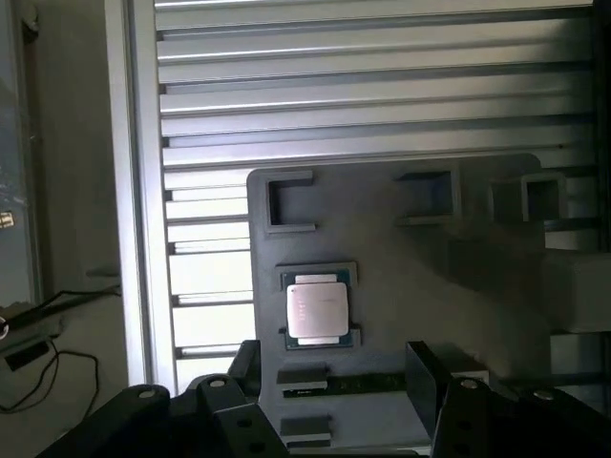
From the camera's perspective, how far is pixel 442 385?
105 mm

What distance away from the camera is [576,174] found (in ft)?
0.918

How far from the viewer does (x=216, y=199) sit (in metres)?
0.280

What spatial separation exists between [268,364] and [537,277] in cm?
18.6

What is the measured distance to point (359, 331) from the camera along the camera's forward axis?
10.35 inches

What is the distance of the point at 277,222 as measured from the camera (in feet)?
0.879

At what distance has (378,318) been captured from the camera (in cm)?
27.4

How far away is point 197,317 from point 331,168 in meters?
0.149

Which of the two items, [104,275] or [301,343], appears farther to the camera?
[104,275]

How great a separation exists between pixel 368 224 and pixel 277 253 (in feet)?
0.227

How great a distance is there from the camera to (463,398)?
9.4 centimetres

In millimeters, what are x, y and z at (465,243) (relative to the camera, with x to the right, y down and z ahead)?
(106, 7, 247)

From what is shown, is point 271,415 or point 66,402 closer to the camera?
point 271,415

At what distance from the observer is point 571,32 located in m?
0.276

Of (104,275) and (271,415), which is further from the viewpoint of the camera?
(104,275)

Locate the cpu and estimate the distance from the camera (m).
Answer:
[317, 311], 0.259 m

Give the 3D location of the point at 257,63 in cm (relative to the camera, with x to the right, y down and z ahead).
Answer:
(-3.5, -12.7, 27.8)

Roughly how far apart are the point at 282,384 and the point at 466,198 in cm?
18.4
